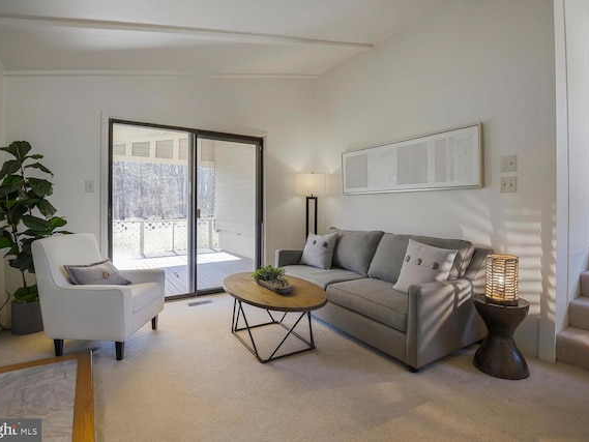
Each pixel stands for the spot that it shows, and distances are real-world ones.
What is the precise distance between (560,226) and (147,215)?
3.99m

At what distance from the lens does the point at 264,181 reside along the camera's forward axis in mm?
4389

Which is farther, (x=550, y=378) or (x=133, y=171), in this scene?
(x=133, y=171)

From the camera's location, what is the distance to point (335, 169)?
14.3ft

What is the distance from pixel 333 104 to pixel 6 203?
12.1 ft

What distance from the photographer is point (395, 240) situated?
3109 millimetres

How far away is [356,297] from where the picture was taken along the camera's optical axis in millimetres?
2567

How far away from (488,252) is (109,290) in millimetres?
2946

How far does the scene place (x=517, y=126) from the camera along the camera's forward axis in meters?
2.45

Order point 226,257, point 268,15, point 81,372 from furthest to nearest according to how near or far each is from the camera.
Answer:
1. point 226,257
2. point 268,15
3. point 81,372

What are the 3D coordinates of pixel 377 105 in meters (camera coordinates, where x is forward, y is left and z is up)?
(3.70, -0.98, 1.37)

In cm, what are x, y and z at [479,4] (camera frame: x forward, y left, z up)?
(268, -160, 186)

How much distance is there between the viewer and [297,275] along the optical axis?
3.26m

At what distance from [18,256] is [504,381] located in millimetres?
3811

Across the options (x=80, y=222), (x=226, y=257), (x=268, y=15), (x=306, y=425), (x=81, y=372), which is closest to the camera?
(x=306, y=425)

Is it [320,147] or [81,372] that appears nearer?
[81,372]

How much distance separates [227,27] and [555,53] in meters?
2.56

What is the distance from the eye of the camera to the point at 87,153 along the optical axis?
3.31 meters

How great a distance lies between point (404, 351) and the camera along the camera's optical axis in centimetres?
217

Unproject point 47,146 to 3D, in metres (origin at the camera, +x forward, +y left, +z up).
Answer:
(3.14, 2.42, 0.73)

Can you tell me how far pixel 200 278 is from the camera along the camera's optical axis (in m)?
4.15

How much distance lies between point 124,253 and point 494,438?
3.73 meters
